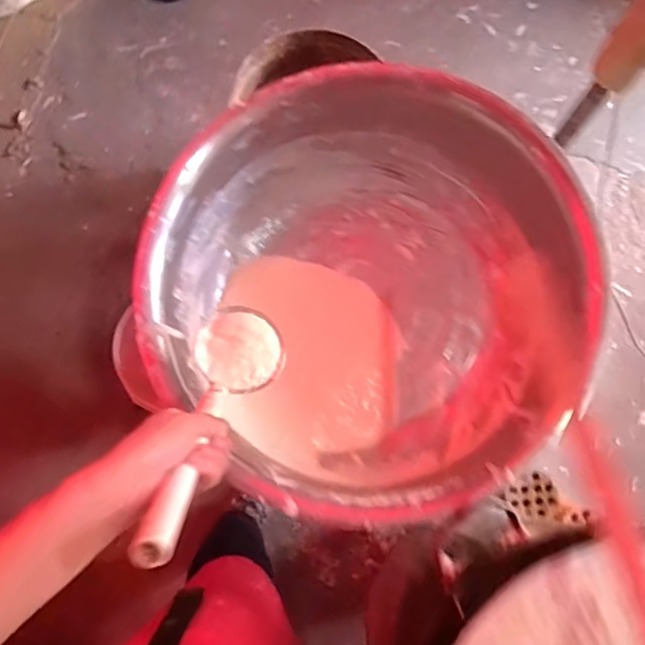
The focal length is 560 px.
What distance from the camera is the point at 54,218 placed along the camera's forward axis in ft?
4.464

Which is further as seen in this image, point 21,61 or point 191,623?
point 21,61

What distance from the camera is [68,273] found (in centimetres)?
132.5

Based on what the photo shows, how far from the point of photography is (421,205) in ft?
2.544

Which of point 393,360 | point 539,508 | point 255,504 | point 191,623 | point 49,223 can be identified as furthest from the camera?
point 49,223

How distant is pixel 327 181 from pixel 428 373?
305mm

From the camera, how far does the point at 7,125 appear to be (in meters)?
1.408

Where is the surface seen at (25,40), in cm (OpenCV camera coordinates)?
(-78.9, -74.9, 147.3)

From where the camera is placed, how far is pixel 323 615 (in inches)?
46.01

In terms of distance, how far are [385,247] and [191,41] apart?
1.034 meters

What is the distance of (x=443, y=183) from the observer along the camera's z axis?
2.511ft

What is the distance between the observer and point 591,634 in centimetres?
42.0

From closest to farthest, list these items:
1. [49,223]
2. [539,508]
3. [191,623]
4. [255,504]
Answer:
[191,623]
[539,508]
[255,504]
[49,223]

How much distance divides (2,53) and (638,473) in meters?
1.881

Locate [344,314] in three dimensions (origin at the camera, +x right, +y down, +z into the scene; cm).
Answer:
(3.1, -1.1, 77.8)

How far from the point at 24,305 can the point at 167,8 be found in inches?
34.13

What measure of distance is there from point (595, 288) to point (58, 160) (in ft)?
4.280

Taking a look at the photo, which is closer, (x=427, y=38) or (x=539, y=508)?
(x=539, y=508)

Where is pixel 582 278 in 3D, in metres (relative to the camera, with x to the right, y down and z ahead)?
(0.284, -0.048, 0.606)

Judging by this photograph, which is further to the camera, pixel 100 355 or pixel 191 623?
pixel 100 355

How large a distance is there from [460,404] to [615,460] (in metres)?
0.710

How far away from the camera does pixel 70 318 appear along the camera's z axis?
1290 mm

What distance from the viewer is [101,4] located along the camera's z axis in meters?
1.490
